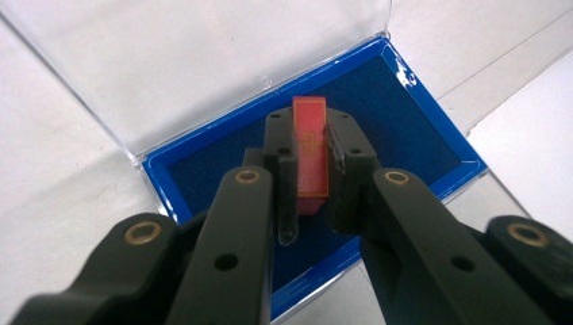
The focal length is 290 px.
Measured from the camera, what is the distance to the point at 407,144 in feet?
0.45

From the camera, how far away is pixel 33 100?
141 millimetres

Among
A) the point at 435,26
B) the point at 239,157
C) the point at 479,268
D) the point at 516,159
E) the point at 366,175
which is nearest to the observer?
the point at 479,268

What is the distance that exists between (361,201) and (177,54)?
0.12m

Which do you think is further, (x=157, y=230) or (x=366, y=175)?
(x=366, y=175)

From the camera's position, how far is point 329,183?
0.331ft

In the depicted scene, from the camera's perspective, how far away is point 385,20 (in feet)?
0.56

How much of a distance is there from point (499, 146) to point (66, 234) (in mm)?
214

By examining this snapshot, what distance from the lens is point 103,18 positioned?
15.7 cm

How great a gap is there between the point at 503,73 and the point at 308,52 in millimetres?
114

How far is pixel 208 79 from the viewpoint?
15.2cm

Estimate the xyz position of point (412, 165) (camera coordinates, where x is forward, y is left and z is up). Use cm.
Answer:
(13.3, -5.8, -0.2)

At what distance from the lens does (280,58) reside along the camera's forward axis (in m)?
0.16

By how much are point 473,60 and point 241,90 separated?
135mm

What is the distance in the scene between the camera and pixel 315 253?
0.12m

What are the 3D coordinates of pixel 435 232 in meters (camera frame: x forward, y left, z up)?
(0.061, -0.032, -0.015)

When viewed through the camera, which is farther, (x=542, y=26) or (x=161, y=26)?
(x=542, y=26)

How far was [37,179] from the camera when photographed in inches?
5.16

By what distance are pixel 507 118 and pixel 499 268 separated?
0.14 m

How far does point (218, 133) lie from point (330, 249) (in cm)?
6.8

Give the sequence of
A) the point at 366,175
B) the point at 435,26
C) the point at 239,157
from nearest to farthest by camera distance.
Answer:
the point at 366,175, the point at 239,157, the point at 435,26

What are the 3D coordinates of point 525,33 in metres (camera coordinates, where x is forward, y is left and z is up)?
(0.178, -0.147, 0.079)

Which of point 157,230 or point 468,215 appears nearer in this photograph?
point 157,230
